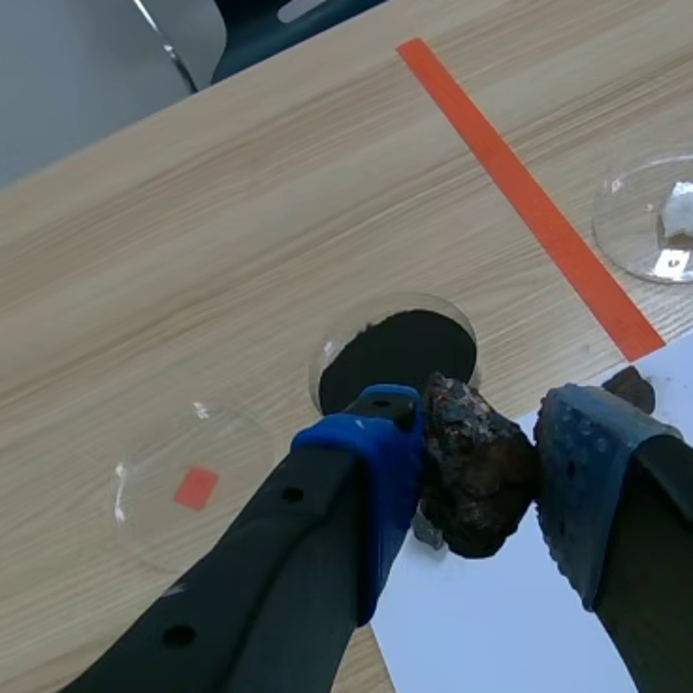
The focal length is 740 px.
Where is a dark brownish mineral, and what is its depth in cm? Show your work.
Location: (477, 483)
Edge pixels: (424, 464), (539, 470)
Apparent span = √((539 − 424)² + (470 − 464)²) = 115 px
Physical span ≈ 2.2 cm
Depth = focal length × physical span / apparent span = 740 × 2.2 / 115 = 14.2 cm
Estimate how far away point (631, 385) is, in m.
0.33
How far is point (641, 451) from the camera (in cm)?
11.2
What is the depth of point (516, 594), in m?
0.30
